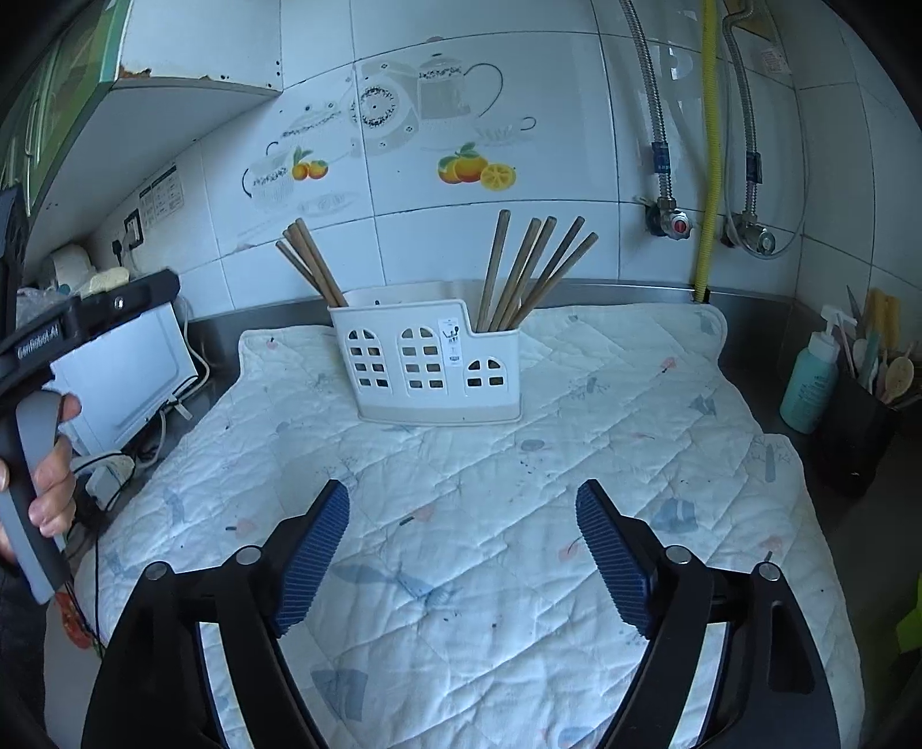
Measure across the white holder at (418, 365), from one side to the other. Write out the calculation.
True size: about 15.6 cm
Opposite edges: (422, 283), (427, 424)
Size in the image = sqrt((427 - 422)^2 + (424 - 283)^2) = 141 px
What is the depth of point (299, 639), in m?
0.188
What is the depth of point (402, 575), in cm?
23.7
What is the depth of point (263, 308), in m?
0.535
